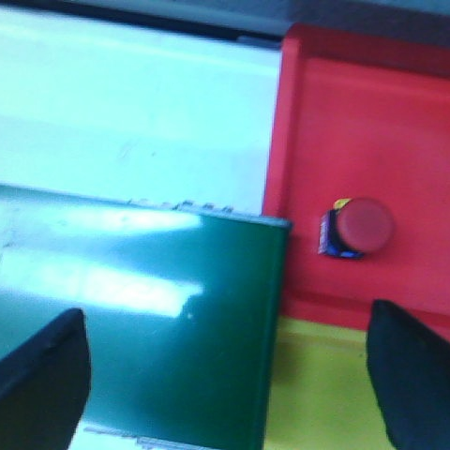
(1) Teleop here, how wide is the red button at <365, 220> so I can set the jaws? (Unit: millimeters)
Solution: 37
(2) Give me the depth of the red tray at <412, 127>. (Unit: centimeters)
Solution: 40.3
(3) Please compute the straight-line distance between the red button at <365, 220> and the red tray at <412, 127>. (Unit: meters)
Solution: 0.143
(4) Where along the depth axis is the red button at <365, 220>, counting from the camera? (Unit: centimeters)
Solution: 30.8
